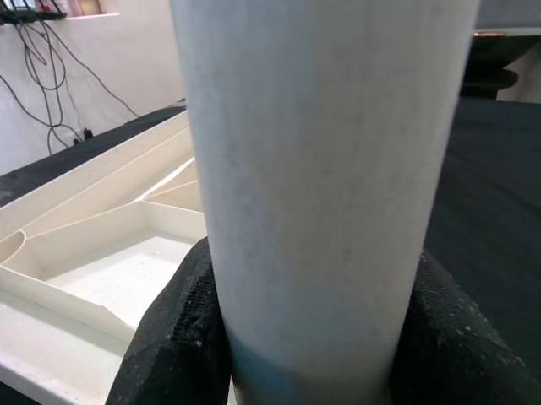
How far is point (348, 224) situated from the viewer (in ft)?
0.17

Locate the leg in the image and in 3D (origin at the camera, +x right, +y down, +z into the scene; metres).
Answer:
[321, 168], at (0.008, -0.004, 0.053)

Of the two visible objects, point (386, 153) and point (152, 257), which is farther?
point (152, 257)

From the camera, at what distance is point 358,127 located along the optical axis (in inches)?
2.03

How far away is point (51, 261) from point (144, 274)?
0.08 meters

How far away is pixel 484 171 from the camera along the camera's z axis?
0.38 metres

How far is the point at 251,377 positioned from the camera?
6.4 centimetres

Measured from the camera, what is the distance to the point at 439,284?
64mm

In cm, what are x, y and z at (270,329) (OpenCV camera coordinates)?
(0.0, 2.2, 5.7)

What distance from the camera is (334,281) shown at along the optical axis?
5.3 centimetres

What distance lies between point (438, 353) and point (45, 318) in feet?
0.80

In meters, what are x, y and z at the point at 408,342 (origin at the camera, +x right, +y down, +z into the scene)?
(0.025, 0.026, 0.061)

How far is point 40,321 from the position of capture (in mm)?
220

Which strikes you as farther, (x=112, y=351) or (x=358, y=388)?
(x=112, y=351)

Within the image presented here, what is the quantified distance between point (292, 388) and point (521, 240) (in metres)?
0.31

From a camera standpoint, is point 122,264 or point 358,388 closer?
point 358,388

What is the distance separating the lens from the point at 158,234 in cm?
30.3

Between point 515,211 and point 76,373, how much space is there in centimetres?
37.0
